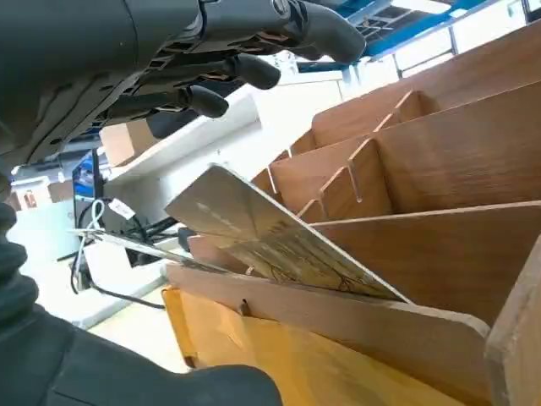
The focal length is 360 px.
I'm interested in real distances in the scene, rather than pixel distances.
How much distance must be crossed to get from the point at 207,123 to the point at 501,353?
27.33 inches

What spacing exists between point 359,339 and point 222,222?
47mm

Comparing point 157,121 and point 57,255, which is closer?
point 157,121

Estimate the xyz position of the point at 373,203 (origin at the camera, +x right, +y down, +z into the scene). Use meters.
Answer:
(0.052, 0.000, 0.182)

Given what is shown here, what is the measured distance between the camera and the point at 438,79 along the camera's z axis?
0.196 m

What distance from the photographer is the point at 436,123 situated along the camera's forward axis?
157 millimetres

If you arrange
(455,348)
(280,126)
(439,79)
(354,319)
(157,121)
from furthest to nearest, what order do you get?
(157,121)
(280,126)
(439,79)
(354,319)
(455,348)

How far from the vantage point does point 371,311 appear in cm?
8.7

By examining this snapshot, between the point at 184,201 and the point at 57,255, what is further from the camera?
the point at 57,255

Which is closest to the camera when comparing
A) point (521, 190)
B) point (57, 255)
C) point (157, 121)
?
point (521, 190)

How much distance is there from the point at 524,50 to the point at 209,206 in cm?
16.3

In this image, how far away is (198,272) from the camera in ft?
0.577

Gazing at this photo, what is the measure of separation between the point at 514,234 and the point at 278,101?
0.491m

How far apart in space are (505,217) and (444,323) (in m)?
0.033

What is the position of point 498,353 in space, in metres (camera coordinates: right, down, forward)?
(0.039, 0.025, 0.060)

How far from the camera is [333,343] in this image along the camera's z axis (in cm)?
10.2

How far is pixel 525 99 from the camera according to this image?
0.129 meters

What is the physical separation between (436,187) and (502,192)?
0.092 ft

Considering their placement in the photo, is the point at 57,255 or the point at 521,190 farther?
the point at 57,255

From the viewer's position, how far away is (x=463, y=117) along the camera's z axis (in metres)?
0.148

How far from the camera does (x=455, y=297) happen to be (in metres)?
0.103

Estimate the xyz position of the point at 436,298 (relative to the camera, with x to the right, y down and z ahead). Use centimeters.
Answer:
(5.0, 2.9, 10.8)

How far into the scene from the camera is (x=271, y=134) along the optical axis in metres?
0.537
